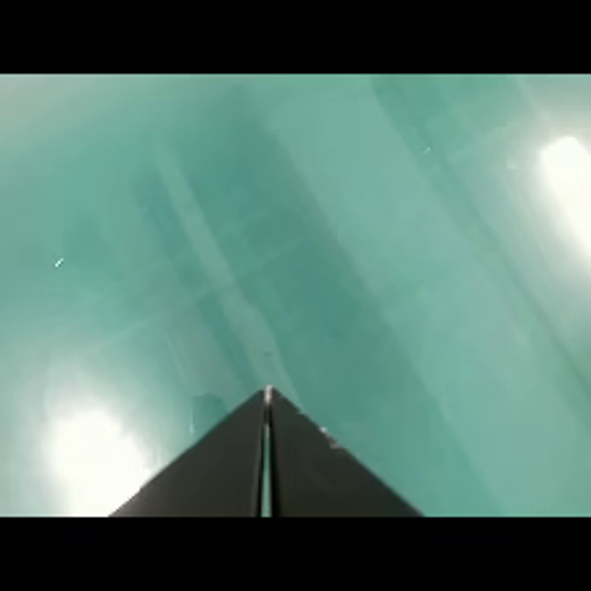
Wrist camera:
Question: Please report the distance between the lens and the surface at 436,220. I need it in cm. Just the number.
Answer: 46.2

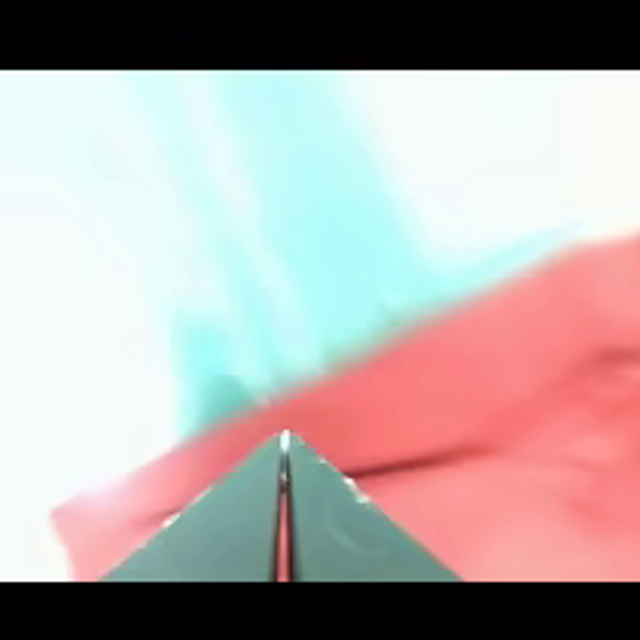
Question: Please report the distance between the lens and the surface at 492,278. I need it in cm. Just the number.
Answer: 35.7

